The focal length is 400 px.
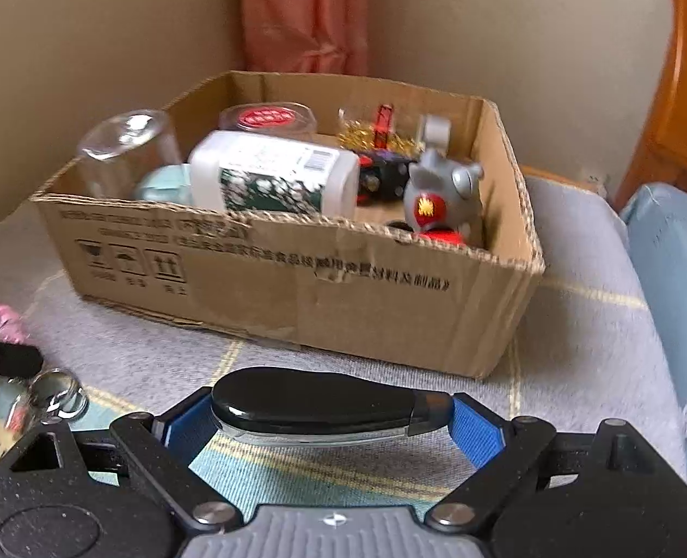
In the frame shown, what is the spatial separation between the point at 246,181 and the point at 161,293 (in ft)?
0.238

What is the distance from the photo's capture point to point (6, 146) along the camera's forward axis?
311mm

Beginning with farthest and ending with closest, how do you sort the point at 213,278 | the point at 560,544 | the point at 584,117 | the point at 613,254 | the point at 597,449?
1. the point at 584,117
2. the point at 613,254
3. the point at 213,278
4. the point at 597,449
5. the point at 560,544

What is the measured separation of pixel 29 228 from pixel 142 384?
21.5cm

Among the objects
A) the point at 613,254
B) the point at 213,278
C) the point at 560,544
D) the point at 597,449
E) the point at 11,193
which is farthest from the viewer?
the point at 11,193

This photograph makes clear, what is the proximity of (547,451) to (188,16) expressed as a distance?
2.408 feet

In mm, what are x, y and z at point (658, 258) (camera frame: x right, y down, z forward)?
(598, -49, 599)

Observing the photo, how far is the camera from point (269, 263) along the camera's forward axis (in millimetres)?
165

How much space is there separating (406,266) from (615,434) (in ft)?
0.316

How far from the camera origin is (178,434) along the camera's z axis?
0.324 ft

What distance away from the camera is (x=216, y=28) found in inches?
24.54

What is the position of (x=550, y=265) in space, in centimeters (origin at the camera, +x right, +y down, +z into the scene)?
(15.0, -1.1, 26.8)

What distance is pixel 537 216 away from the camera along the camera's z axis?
1.030ft

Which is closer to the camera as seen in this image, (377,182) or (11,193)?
(377,182)

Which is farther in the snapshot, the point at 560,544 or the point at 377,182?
the point at 377,182

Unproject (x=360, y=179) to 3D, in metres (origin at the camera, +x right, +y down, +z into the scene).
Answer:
(0.011, -0.064, 0.258)

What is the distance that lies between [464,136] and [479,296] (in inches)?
9.57

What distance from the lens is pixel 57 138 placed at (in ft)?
1.258

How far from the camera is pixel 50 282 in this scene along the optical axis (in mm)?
229

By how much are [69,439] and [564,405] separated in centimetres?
21.5

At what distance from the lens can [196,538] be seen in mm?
47

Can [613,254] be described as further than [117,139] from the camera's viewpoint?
Yes

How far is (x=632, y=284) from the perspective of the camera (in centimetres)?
26.1
